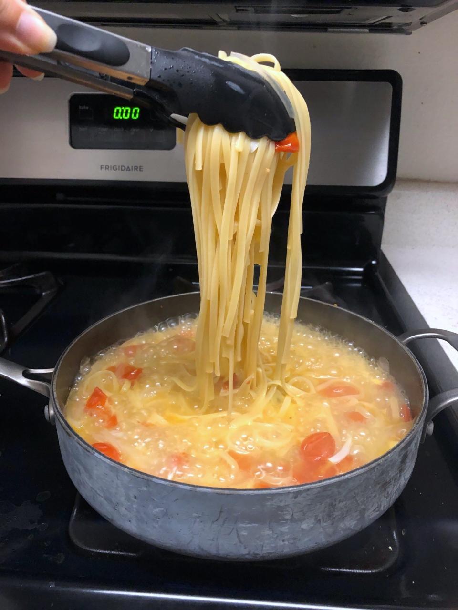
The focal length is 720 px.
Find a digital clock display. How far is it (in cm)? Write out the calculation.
Location: (116, 125)
Edge pixels: (69, 114), (174, 138)
Apparent size = sqrt((174 - 69)**2 + (138 - 114)**2) = 108 px
Real size ~ 14.1 cm
Distance = focal length * real size / apparent size = 720 * 14.1 / 108 = 94.0 cm
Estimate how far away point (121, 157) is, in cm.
95.5
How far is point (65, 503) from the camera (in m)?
0.64
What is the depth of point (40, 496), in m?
0.64
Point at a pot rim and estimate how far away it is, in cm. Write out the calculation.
Location: (228, 489)
Edge pixels: (57, 416), (421, 419)
Apparent size = sqrt((421 - 57)**2 + (419 - 416)**2) = 364 px
Real size ~ 27.4 cm
Distance = focal length * real size / apparent size = 720 * 27.4 / 364 = 54.2 cm
